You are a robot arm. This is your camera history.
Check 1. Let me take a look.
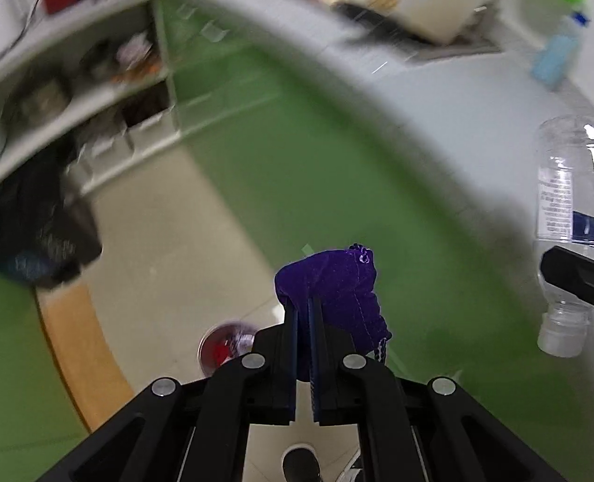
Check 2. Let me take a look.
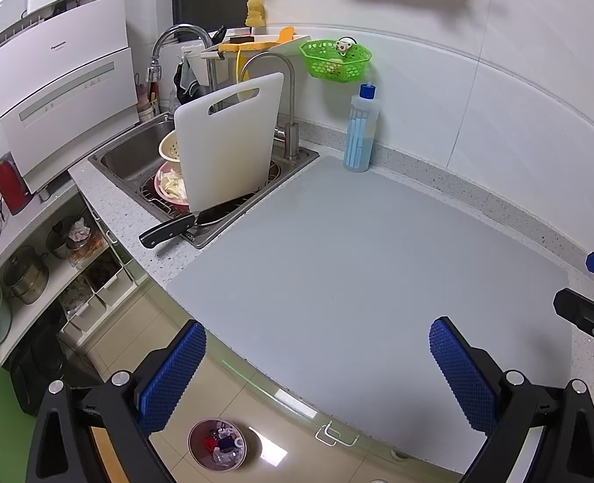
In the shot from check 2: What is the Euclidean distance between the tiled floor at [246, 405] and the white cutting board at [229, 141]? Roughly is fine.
Straight line: 997mm.
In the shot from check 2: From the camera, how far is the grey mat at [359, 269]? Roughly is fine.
421mm, roughly.
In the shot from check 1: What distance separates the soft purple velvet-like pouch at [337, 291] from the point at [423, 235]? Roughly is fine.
About 181mm apart.
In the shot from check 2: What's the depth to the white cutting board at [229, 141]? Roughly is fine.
450mm.
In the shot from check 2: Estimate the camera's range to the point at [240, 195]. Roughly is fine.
Close to 559mm.
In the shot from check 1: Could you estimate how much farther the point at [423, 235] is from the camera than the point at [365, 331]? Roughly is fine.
I'd say 142mm.
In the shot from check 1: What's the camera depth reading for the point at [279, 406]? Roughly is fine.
66mm or so.
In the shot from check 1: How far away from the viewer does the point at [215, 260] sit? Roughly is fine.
Estimated at 992mm.
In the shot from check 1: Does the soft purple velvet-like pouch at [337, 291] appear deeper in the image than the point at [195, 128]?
No
